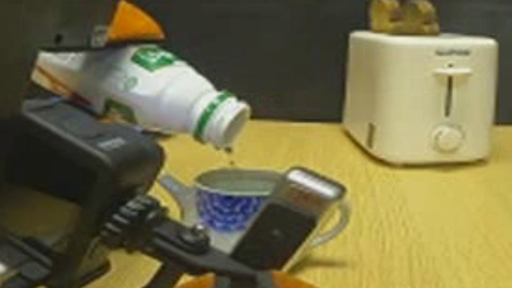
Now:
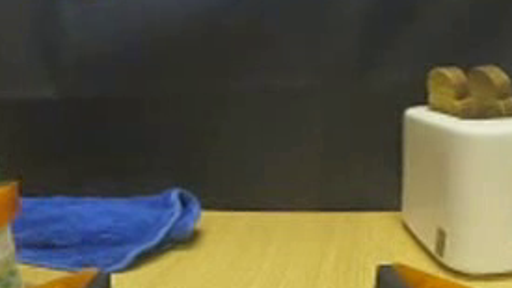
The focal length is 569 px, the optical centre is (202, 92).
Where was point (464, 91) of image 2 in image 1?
[397, 17]
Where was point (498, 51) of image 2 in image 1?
out of view
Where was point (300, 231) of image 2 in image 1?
[257, 130]
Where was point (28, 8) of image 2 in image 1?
out of view
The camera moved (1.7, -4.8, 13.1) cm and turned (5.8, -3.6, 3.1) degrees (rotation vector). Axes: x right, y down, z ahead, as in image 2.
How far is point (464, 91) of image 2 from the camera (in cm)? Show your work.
Same point in image 1: (397, 17)
Lens distortion: too large to triangulate
Depth by eye ≈ 53.2 cm
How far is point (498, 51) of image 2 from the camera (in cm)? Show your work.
Same point in image 1: out of view, so can't triangulate
Depth by eye ≈ 59.3 cm
